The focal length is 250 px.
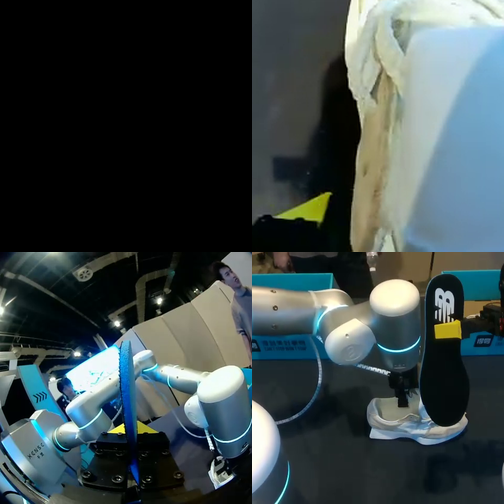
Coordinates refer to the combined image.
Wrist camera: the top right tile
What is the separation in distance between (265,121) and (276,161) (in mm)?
30

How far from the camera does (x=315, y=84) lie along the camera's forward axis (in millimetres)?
169

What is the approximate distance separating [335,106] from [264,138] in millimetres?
57

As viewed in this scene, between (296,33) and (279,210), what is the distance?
131 millimetres

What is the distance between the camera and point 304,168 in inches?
6.68

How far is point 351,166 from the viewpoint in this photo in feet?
0.563

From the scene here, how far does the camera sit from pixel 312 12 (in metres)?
0.169

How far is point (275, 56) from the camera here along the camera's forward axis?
0.168 metres

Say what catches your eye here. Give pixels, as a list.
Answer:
- shoe [464,33]

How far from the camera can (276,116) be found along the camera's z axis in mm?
169

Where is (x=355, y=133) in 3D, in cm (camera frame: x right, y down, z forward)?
(-1.5, 0.5, 17.1)

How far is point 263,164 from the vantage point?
16.8cm

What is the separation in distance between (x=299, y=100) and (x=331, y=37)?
0.050 metres

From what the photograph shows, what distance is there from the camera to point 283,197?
0.555ft

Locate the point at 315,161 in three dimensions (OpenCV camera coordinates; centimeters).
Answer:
(-4.3, 2.5, 17.0)
